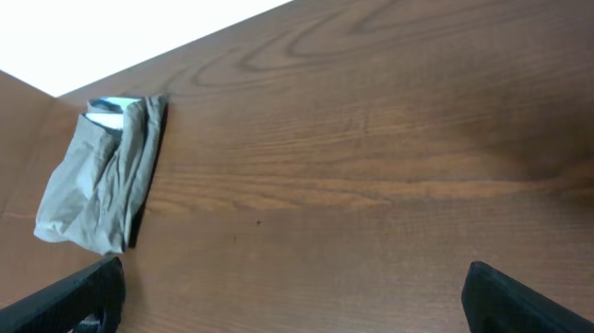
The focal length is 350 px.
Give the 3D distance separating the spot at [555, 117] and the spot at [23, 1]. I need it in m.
0.849
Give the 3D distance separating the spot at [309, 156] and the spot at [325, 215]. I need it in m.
0.079
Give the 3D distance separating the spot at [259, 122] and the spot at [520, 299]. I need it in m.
0.432
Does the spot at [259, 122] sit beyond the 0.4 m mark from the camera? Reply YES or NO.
YES
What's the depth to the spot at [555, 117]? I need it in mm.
297
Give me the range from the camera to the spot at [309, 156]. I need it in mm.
419
